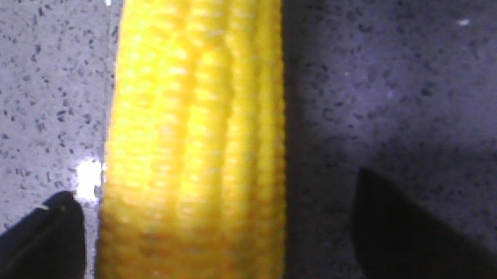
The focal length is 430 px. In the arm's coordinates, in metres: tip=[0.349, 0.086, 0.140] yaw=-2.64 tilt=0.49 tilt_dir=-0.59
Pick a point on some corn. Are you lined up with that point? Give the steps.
Corn: pixel (191, 243)
Spot straight below the gripper: (224, 219)
Gap right in the image ≈ -0.001 m
Gap up in the image ≈ 0.000 m
Image right, in the arm's axes = (cos(yaw), sin(yaw)) = (cos(-2.64), sin(-2.64)) = (-0.877, -0.481)
Image up, in the arm's axes = (-sin(yaw), cos(yaw)) = (0.481, -0.877)
Move = gap right · image right + gap up · image up = -0.001 · (-0.877, -0.481) + 0.000 · (0.481, -0.877) = (0.001, 0.000) m
Goal = tip + move = (0.349, 0.086) + (0.001, 0.000) = (0.350, 0.086) m
Length of the move = √(0.001² + 0.000²) = 0.001 m
Lined up (within 0.02 m)? 0.001 < 0.02, so yes
